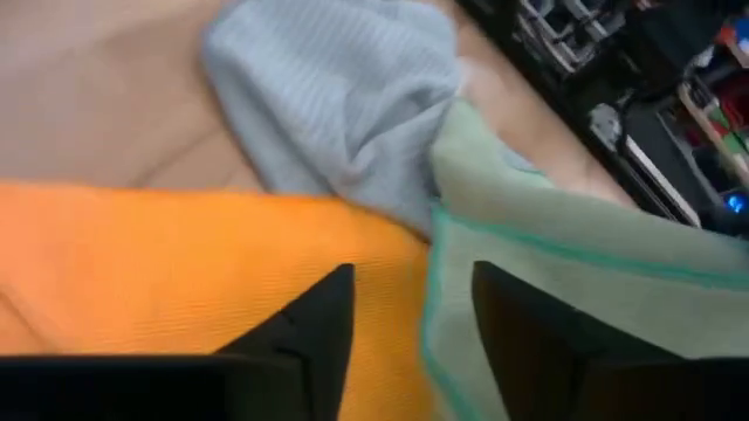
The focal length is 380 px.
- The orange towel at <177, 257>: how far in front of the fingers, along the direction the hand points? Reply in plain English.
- In the pointing direction, the distance still to close between the jaws and the orange towel at <177, 257> is 4.1 cm.
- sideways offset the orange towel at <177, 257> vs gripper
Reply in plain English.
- The TCP must translate sideways to align with the orange towel at <177, 257>, by 9.1 cm left.
